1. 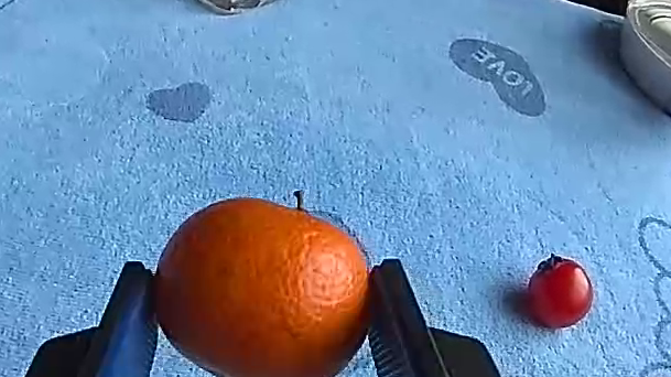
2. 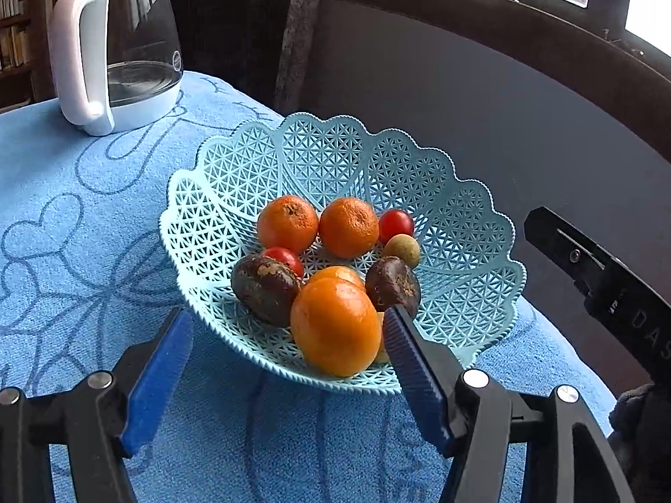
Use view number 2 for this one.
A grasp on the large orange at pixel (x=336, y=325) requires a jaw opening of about 3.7 centimeters.
